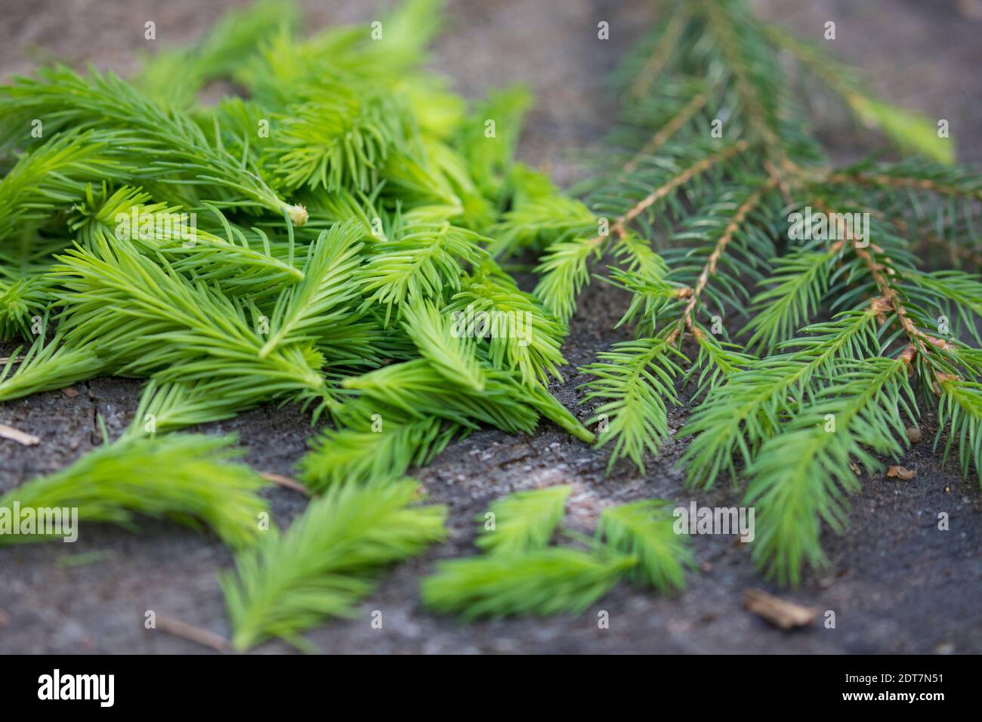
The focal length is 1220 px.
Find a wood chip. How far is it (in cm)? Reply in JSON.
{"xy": [778, 610], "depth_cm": 23.4}
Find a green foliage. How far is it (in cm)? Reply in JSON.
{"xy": [556, 567], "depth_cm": 23.1}
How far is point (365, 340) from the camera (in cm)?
27.1
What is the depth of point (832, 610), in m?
0.24
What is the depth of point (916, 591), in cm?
24.3
